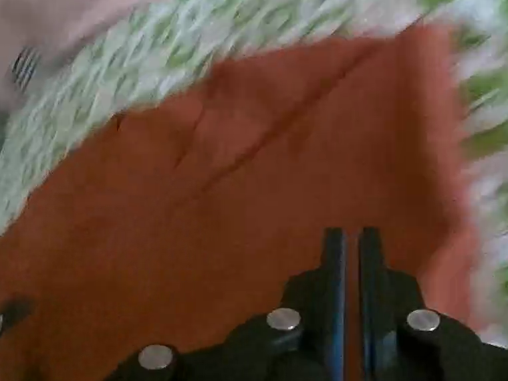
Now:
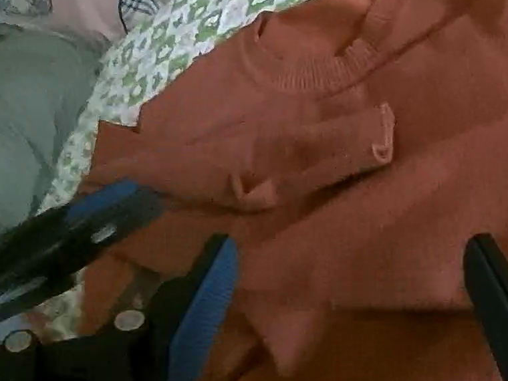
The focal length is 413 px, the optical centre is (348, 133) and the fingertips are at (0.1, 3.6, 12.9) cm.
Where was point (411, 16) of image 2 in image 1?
[234, 134]
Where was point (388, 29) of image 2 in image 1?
[213, 148]
